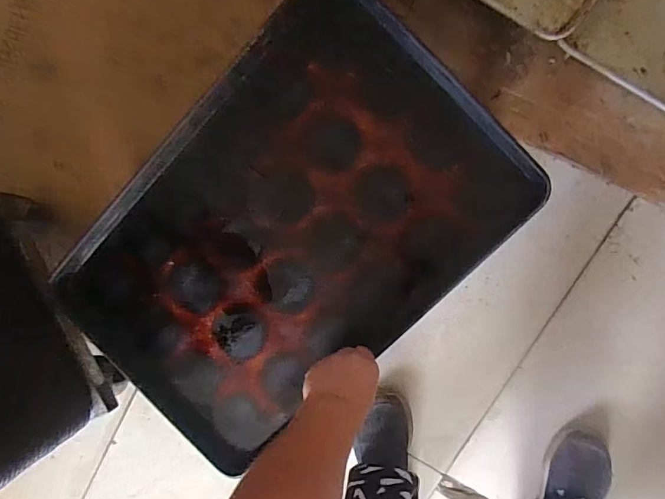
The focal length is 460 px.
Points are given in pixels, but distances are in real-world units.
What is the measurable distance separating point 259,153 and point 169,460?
0.64 meters

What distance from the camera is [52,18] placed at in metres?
0.86

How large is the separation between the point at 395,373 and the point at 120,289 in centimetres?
47.5

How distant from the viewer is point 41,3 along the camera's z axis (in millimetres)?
871

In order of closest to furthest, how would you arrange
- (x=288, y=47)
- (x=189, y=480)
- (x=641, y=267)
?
(x=288, y=47) → (x=641, y=267) → (x=189, y=480)

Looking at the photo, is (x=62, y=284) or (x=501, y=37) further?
(x=501, y=37)

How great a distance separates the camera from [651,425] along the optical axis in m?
0.75

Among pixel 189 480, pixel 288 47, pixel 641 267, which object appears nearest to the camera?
pixel 288 47

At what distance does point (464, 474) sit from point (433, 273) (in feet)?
1.48

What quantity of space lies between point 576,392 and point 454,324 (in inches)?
9.28

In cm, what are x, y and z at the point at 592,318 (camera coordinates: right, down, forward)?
(44.2, 11.8, 75.5)

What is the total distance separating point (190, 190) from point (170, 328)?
0.20 meters

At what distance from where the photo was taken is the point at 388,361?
2.675 ft

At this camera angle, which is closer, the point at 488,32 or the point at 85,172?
the point at 488,32

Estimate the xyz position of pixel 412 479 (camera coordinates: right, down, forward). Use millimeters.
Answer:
(130, 375, 724)

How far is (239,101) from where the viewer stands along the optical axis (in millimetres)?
617

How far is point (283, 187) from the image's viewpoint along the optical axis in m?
0.64

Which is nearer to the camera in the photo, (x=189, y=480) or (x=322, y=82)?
(x=322, y=82)

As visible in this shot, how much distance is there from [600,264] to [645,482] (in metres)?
0.39

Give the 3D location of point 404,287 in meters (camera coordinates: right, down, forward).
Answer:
(0.097, 0.052, 0.612)

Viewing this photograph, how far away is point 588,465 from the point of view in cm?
74.0

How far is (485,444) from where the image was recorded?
805 millimetres

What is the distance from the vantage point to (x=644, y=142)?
0.71 meters
